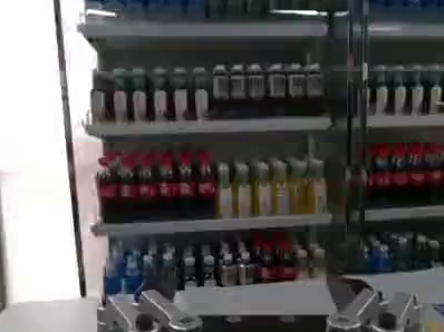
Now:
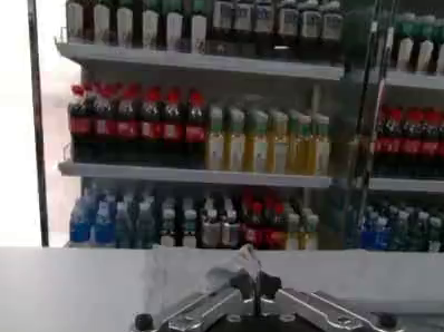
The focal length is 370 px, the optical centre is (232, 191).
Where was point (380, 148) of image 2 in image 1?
[372, 183]
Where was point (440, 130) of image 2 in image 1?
[425, 162]
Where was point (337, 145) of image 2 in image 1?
[332, 185]
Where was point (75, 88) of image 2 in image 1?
[101, 160]
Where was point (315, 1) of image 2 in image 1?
[298, 65]
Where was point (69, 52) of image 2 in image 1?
[95, 132]
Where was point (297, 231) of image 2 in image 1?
[307, 265]
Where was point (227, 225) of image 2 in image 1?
[242, 266]
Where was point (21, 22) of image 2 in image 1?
[48, 106]
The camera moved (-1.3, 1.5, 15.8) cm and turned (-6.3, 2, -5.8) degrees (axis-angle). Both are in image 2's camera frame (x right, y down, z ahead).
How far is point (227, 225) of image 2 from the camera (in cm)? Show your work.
Match in image 1: (242, 266)
Lens distortion: small
With the camera's turn undone = (242, 266) rotated by (6.3, -2, 5.8) degrees = (224, 224)
Shift in x = 224 − 227 = -3 px, too small to triangulate
Estimated depth ≈ 125.5 cm
